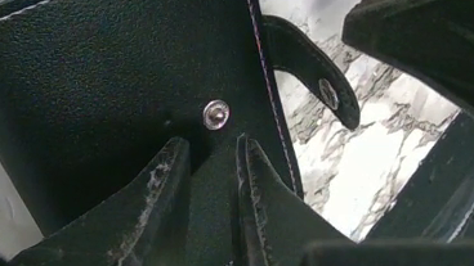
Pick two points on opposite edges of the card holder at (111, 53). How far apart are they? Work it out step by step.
Real size ≈ 8.5 cm
Opposite edges: (16, 186), (286, 20)
Apparent size = √((286 − 16)² + (186 − 20)²) = 317 px
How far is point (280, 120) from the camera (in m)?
0.17
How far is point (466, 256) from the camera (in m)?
0.03
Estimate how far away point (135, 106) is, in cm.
14.0
